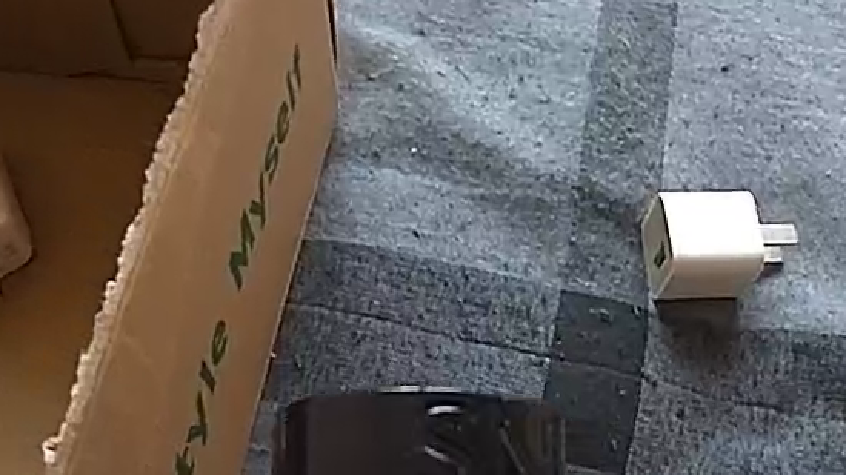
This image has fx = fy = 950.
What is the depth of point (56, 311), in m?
0.278
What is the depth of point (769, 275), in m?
0.282
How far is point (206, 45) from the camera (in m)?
0.177
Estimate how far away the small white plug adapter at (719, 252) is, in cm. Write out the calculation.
Real span ≈ 3.3 cm
Opposite edges: (712, 191), (726, 302)
Span in the image = √((726 − 712)² + (302 − 191)²) = 112 px
Depth = focal length × real span ÷ span in the image = 950 × 3.3 ÷ 112 = 28.0 cm
